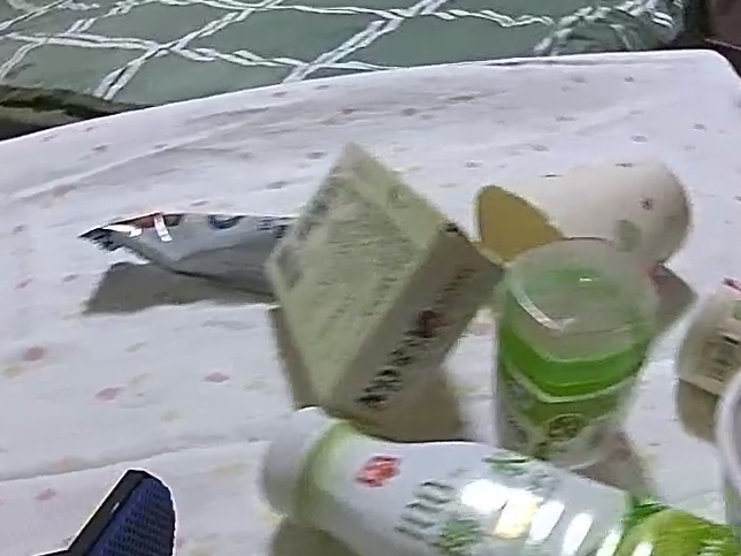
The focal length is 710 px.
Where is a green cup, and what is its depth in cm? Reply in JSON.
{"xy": [574, 347], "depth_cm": 22.5}
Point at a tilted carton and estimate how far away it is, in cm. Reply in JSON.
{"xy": [373, 295], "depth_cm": 23.9}
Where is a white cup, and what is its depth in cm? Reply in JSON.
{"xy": [620, 208], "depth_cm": 30.6}
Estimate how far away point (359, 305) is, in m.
0.24
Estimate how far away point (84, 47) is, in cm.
117.2
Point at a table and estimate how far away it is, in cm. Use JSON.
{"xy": [22, 358], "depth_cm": 29.8}
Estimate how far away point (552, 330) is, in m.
0.23
